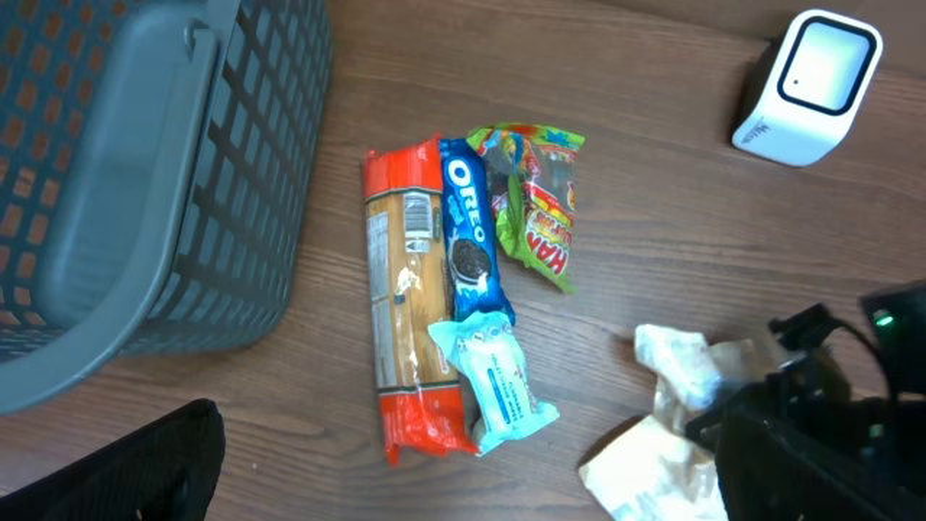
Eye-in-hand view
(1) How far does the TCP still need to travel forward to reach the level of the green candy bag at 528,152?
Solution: Around 36.3 cm forward.
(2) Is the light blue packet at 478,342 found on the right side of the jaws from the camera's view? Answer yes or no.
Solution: Yes.
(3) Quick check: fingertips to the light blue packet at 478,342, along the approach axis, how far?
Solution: 26.3 cm or so.
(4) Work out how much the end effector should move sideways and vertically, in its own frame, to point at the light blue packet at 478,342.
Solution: The sideways and vertical offset from the gripper's axis to the light blue packet at 478,342 is 1.2 cm right and 16.9 cm down.
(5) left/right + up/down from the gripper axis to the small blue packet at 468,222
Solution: Move the gripper 0.3 cm right and 9.2 cm down.
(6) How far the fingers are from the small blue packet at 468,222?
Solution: About 36.1 cm.
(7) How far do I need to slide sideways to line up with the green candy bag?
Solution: Maybe 5.9 cm right.
